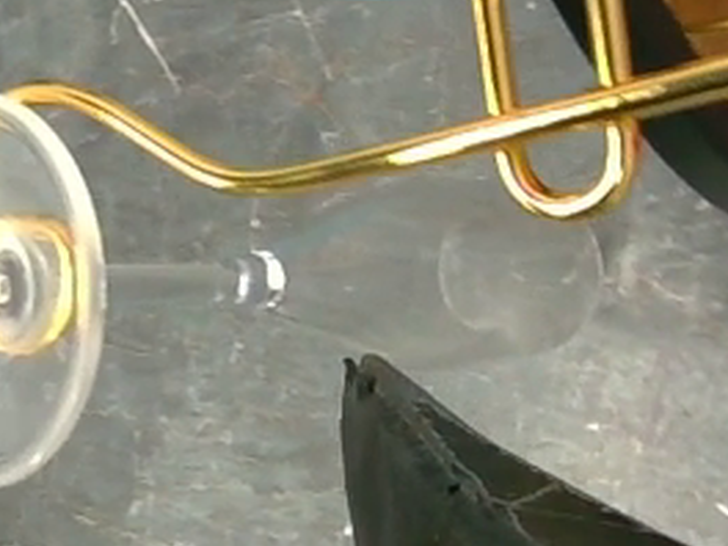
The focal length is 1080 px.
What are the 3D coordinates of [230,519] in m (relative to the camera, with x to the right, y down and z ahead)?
(-0.062, 0.113, 0.489)

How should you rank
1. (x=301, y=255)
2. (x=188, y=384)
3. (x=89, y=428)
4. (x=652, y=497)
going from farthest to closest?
1. (x=89, y=428)
2. (x=188, y=384)
3. (x=301, y=255)
4. (x=652, y=497)

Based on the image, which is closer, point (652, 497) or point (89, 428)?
point (652, 497)

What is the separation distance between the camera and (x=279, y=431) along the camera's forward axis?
0.47m

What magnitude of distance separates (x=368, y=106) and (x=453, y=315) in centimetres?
9.3

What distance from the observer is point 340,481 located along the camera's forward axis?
1.494 ft

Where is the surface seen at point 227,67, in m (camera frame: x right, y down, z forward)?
(-0.063, -0.095, 0.493)

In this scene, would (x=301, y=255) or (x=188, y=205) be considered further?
(x=188, y=205)

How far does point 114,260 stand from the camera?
532mm

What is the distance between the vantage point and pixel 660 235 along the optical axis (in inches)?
15.14

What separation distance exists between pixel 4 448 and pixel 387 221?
28.1 cm

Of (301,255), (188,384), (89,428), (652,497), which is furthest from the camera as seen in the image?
(89,428)

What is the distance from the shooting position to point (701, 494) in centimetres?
37.6

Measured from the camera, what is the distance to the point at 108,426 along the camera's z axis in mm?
534

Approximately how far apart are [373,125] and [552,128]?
0.32 meters

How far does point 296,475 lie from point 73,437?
147 mm

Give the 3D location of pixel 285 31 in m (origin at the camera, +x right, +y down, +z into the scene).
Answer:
(-0.035, -0.106, 0.473)

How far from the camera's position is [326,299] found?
0.46 metres

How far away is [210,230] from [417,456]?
1.302 feet

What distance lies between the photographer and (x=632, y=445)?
0.39m

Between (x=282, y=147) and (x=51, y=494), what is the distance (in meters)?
0.23

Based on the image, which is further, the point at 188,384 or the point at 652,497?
the point at 188,384

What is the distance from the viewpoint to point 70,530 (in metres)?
0.55
